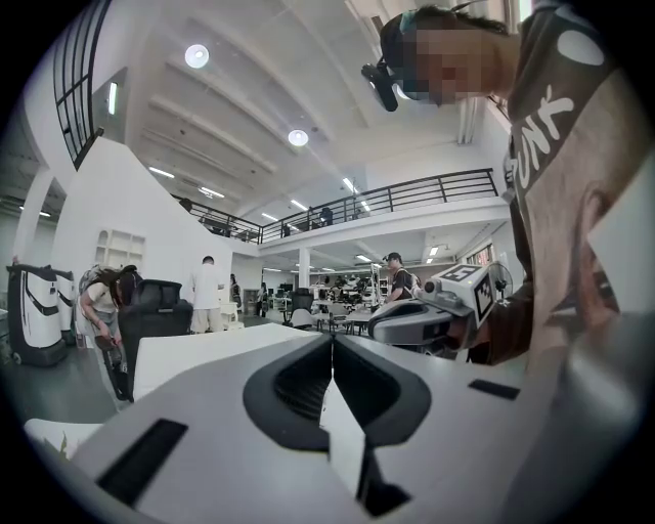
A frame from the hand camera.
Q: Which is farther from the spot the photo was taken from, point (x=337, y=194) or point (x=298, y=164)?
A: Point (x=337, y=194).
Q: Which is the more faraway one, point (x=242, y=271) or point (x=193, y=262)?
A: Point (x=242, y=271).
Q: what is distance of point (x=325, y=209) to the camera
Give it in centimeters. No need to be exact.
A: 453 centimeters.
